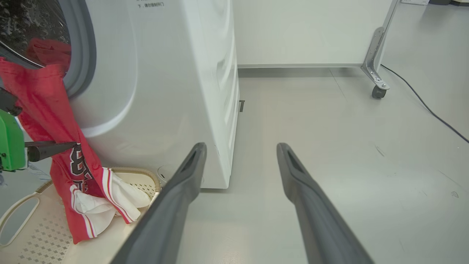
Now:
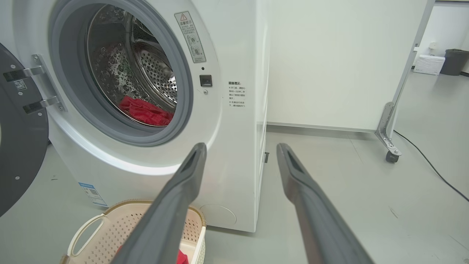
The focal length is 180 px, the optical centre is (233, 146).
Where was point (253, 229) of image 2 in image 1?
[226, 185]
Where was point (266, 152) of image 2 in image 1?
[242, 100]
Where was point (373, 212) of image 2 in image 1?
[357, 153]
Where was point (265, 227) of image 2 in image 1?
[240, 182]
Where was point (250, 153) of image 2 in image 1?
[196, 88]
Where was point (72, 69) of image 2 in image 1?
out of view
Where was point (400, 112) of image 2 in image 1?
[387, 45]
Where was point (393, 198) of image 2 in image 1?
[379, 136]
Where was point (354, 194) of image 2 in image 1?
[337, 136]
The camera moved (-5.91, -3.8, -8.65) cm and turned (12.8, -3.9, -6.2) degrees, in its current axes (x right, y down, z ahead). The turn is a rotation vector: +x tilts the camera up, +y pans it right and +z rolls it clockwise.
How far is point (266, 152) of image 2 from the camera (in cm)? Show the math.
In image 1: (242, 100)
Lens distortion: small
With the camera's turn undone = (242, 100) rotated by (-12.8, 3.9, 6.2) degrees = (257, 143)
Disparity in x = 257 − 266 = -9 px, too small to triangulate
Estimated depth ≈ 81.6 cm
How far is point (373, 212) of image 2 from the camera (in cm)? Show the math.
In image 1: (357, 153)
Lens distortion: small
With the camera's turn undone = (357, 153) rotated by (-12.8, 3.9, 6.2) degrees = (378, 211)
Disparity in x = 378 − 373 = 5 px, too small to triangulate
Estimated depth ≈ 54.1 cm
